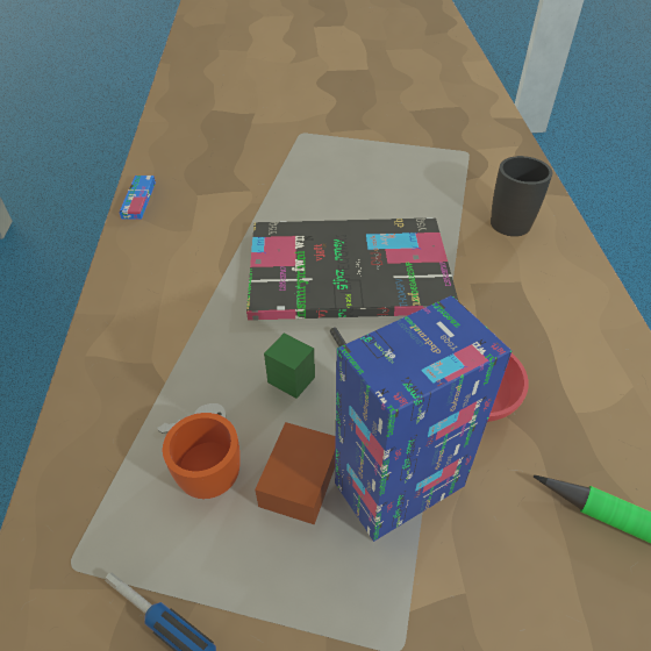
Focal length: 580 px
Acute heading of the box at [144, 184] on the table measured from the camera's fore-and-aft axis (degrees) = 1
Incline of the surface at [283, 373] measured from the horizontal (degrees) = 90
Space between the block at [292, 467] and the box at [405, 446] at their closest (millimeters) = 4
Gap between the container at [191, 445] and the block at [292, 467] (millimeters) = 20
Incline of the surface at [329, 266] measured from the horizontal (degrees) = 0
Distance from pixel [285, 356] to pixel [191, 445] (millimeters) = 94
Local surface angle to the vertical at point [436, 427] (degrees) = 0
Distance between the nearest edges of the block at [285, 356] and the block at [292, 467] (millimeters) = 38
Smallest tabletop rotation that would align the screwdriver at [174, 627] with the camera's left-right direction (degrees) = 33
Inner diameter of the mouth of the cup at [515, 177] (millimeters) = 44
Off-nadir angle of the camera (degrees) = 43
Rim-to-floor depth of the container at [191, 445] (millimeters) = 29
